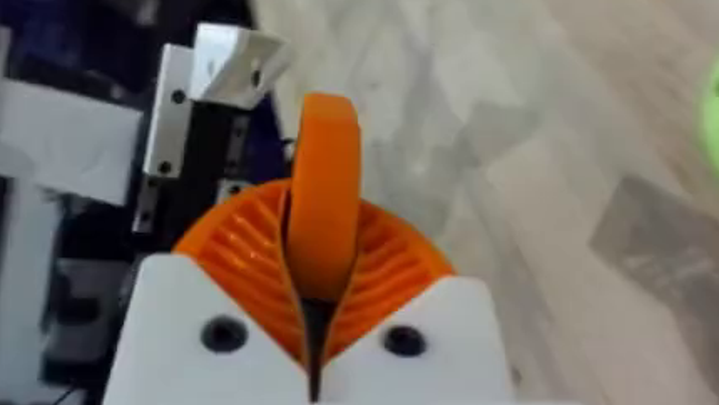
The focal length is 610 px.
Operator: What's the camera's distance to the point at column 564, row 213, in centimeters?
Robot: I'd say 34 cm.
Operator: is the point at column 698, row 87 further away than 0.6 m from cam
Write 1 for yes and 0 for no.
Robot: 0
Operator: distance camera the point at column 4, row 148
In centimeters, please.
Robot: About 33 cm from the camera.
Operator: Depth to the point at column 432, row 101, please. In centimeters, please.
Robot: 46 cm, roughly.
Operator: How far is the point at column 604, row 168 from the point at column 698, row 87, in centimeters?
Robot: Just about 6 cm.
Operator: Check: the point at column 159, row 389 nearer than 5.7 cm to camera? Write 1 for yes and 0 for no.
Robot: 0
